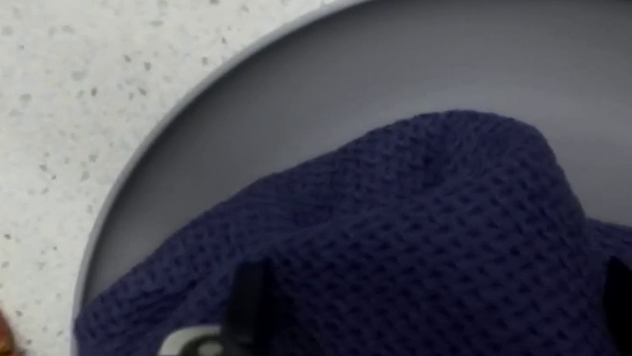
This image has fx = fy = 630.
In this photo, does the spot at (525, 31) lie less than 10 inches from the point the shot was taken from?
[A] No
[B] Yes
B
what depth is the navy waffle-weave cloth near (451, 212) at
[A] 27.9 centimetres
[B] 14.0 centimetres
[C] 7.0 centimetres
B
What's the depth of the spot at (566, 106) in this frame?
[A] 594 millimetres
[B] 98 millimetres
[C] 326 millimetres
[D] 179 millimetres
D
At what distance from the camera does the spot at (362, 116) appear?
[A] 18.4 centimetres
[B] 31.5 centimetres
A
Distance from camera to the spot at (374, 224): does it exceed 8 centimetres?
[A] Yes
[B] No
A
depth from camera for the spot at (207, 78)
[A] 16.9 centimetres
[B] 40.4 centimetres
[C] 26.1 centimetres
A
